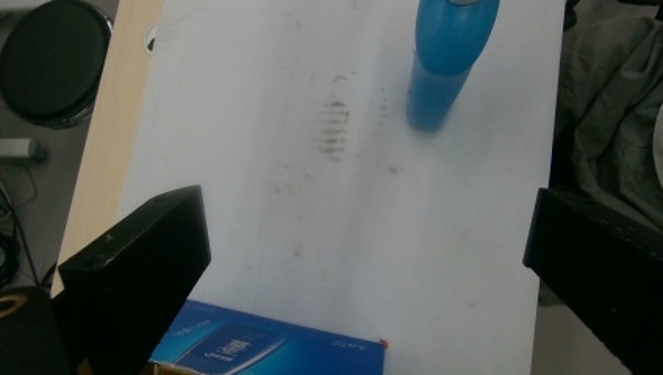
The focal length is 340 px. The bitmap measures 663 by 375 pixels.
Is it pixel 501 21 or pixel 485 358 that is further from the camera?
pixel 501 21

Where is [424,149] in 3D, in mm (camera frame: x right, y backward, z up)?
(104, -380, 43)

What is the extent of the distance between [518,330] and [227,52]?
1.526 ft

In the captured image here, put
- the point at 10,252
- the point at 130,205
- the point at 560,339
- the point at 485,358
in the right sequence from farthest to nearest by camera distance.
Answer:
the point at 10,252, the point at 560,339, the point at 130,205, the point at 485,358

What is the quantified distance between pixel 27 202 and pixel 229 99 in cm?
135.4

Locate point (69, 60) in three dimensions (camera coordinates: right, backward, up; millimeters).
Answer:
(-613, -787, 299)

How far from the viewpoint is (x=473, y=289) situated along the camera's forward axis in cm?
35.2

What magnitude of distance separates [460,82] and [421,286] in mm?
212

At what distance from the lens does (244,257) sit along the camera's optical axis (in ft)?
1.303

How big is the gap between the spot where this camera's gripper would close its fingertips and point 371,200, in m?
0.271

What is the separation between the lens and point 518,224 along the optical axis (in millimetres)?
354

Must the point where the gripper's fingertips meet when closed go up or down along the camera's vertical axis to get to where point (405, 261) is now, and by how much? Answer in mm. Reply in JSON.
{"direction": "down", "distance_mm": 72}

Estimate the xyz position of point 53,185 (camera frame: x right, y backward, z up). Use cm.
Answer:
(-105.4, -127.6, 1.0)

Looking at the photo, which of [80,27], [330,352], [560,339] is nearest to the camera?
[330,352]

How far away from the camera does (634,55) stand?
0.432m

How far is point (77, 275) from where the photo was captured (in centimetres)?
5.8

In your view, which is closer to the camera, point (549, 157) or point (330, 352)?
point (330, 352)

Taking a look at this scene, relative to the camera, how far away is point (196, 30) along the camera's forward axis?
0.450m

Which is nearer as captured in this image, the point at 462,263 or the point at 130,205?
the point at 462,263

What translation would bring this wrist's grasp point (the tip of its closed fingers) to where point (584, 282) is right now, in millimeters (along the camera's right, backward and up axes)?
(47, 38, -14)

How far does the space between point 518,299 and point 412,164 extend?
0.576ft

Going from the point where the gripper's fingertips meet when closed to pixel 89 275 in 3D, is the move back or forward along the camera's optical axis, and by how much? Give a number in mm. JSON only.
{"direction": "back", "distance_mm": 55}

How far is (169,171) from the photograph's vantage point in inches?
16.89

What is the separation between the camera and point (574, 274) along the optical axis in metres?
0.077

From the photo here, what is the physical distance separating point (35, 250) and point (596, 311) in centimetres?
167.2

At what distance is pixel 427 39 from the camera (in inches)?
9.18

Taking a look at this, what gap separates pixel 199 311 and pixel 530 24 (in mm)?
485
